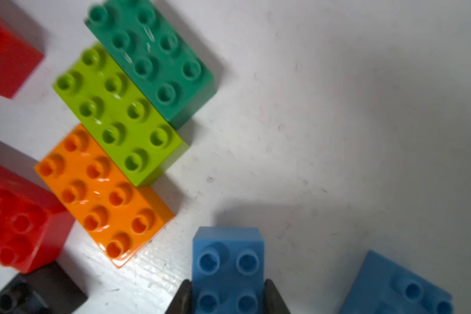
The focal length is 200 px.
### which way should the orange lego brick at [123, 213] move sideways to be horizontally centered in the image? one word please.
right

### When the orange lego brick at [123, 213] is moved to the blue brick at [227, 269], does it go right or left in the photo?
right

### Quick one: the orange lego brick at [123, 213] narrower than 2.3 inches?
yes

